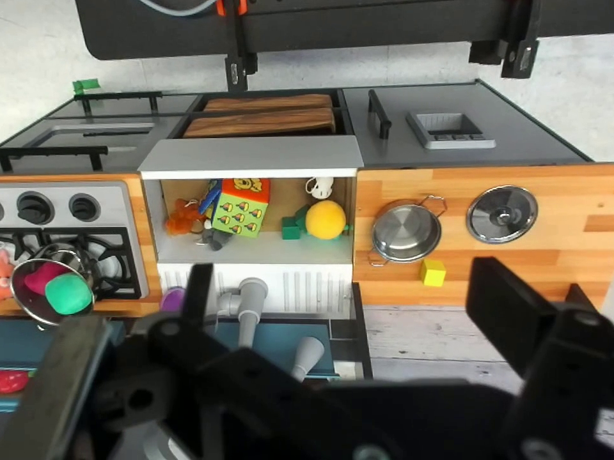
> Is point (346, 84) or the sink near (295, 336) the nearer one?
Of point (346, 84) and the sink near (295, 336), the one in front from the camera's view is the sink near (295, 336).
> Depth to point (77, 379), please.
From where the picture was taken, point (77, 379) is about 9cm away.
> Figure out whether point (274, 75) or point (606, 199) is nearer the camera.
Out of point (606, 199) and point (274, 75), closest to the camera is point (606, 199).
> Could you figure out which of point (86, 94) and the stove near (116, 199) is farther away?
Between the stove near (116, 199) and point (86, 94), the one that lies farther from the camera is point (86, 94).
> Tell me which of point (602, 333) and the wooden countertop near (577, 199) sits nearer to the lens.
In the comparison between point (602, 333) and the wooden countertop near (577, 199), the closer to the camera is point (602, 333).
